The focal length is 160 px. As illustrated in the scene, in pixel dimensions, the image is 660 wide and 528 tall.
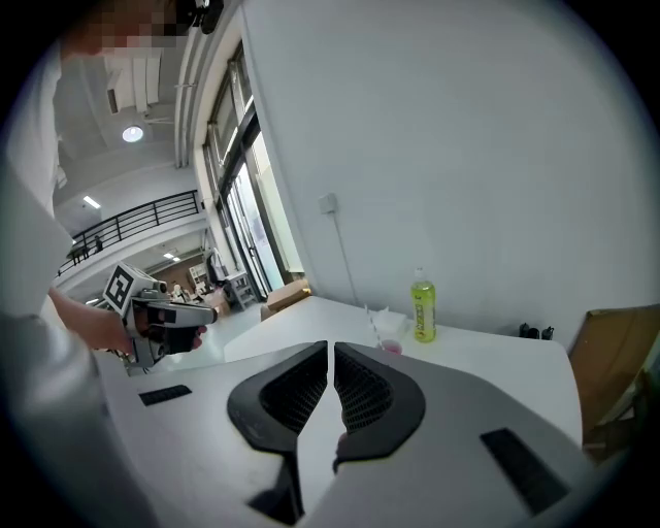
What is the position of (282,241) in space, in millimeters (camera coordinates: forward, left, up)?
(1739, 573, 254)

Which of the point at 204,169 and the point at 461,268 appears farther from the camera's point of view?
the point at 204,169

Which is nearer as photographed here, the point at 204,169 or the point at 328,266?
the point at 328,266

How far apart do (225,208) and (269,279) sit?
174.3 centimetres

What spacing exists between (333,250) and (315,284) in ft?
1.011

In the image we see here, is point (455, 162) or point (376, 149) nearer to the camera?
point (455, 162)

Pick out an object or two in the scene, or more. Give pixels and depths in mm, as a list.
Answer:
- cup (390, 347): 342 mm

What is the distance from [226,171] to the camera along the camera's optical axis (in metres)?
1.945

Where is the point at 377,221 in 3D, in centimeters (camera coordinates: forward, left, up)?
(59.4, -18.3, 16.9)

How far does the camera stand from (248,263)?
277.7 centimetres

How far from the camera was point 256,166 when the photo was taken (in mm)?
1584

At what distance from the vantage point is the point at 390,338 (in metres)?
0.425

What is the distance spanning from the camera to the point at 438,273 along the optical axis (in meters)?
0.496

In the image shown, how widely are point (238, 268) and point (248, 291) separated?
0.635m

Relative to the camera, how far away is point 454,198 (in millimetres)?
385

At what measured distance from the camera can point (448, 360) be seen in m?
0.301

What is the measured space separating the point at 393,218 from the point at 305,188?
496 mm

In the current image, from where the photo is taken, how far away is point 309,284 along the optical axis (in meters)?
1.046
